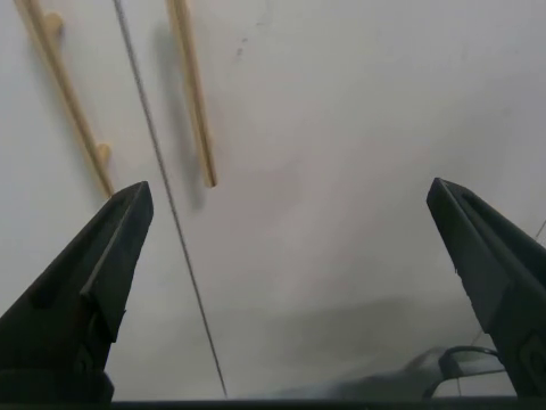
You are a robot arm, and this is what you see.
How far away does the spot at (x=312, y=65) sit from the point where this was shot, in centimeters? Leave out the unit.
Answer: 26.2
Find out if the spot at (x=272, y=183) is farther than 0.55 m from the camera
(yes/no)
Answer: No.
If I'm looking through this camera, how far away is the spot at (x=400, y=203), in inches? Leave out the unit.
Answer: 14.4
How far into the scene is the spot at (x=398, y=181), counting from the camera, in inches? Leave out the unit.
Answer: 13.6
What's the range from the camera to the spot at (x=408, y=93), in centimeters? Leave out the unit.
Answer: 28.8
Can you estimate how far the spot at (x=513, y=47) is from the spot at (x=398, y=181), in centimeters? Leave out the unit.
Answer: 13.5
